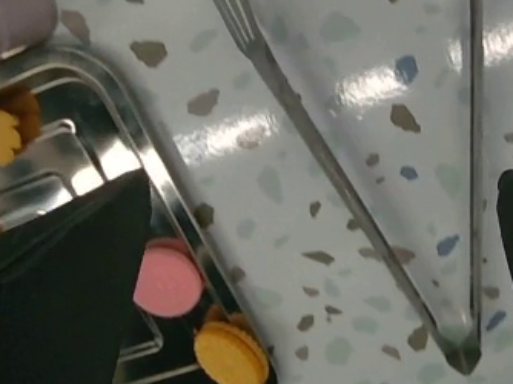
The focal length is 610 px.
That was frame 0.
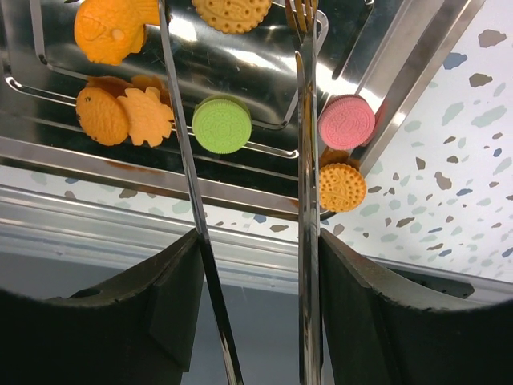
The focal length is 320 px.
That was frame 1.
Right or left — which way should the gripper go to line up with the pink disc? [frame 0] Left.
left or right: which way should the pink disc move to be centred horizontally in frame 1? Left.
